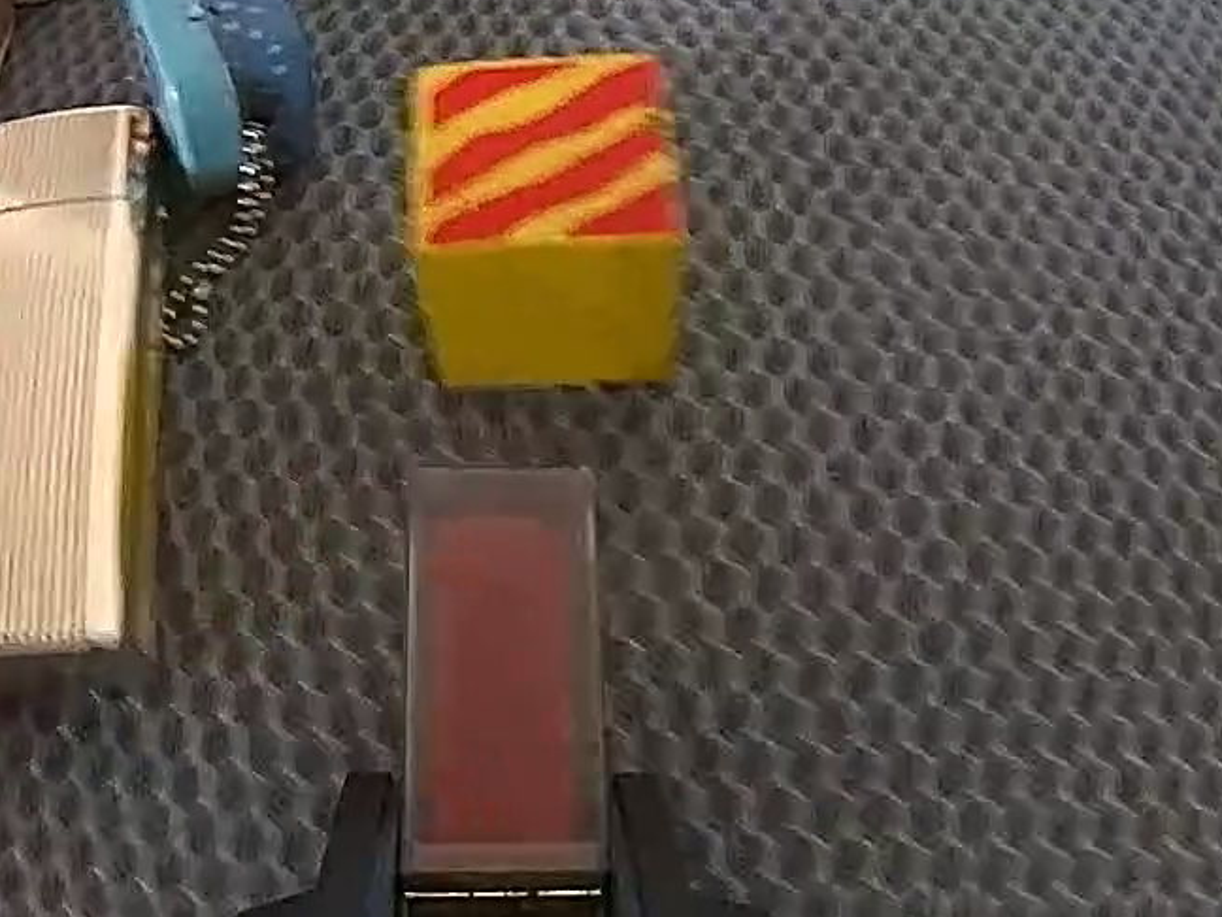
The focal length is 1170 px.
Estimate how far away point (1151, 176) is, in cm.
15.8
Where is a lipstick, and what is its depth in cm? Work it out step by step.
Location: (500, 721)
Edge pixels: (402, 866), (604, 864)
Span in the image = √((604 - 402)² + (866 - 864)²) = 202 px
True span ≈ 1.8 cm
Depth = focal length × true span / span in the image = 1170 × 1.8 / 202 = 10.4 cm
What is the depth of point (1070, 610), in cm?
13.3
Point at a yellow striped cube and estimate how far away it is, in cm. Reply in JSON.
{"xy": [545, 214], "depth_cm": 12.4}
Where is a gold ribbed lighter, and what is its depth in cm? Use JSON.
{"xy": [48, 400], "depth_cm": 13.5}
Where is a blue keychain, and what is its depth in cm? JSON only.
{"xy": [217, 72], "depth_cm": 14.3}
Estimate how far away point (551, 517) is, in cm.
12.0
